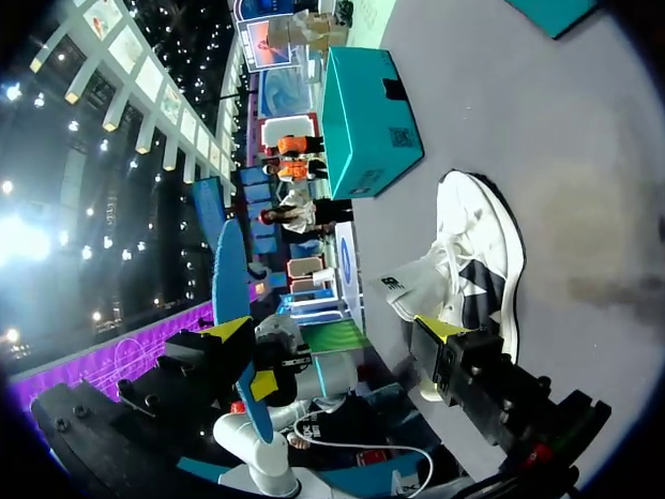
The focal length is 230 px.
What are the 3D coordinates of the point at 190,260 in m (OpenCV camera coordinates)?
(-4.707, 0.422, 6.472)

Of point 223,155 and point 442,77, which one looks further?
point 223,155

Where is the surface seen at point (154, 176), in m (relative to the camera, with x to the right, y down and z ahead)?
(-5.087, -2.015, 4.767)

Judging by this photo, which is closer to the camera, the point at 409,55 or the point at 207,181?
the point at 409,55

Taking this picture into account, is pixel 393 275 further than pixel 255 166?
No

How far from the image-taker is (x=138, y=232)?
14.110ft

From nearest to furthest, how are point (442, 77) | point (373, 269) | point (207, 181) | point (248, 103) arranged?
point (442, 77) < point (373, 269) < point (207, 181) < point (248, 103)

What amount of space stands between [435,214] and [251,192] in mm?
7535

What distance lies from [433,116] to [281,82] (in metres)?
8.099

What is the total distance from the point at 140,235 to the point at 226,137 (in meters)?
4.865

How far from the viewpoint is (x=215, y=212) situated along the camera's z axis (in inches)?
261.63

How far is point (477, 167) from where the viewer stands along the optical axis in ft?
0.802

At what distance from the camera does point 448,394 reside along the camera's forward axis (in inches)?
2.54

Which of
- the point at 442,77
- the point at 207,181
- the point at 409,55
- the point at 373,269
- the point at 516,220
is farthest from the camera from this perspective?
the point at 207,181

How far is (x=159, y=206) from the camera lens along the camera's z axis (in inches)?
198.98

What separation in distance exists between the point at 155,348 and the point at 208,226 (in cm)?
427.3

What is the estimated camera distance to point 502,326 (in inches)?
7.78

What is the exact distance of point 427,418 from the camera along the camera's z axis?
419 millimetres

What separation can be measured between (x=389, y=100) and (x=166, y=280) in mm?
7147

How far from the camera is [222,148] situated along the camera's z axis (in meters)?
7.118

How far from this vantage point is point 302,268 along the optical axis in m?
6.990

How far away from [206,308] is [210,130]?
6.494 metres

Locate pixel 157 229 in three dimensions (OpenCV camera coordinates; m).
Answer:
(-4.966, -0.496, 5.060)
